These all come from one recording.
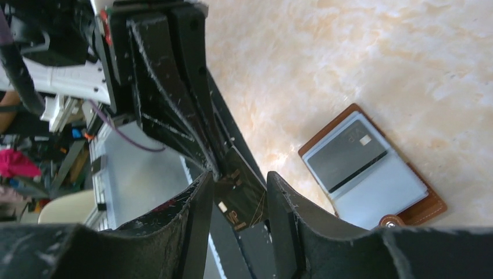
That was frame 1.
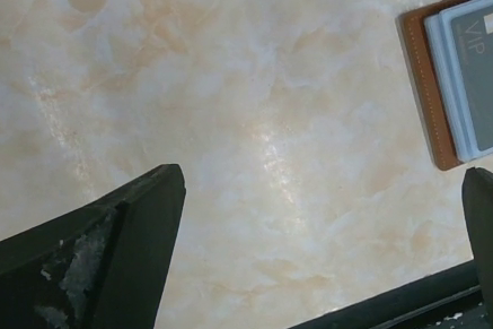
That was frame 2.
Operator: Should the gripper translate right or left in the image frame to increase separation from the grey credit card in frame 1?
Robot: left
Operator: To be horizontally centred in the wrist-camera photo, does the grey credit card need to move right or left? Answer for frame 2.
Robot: left
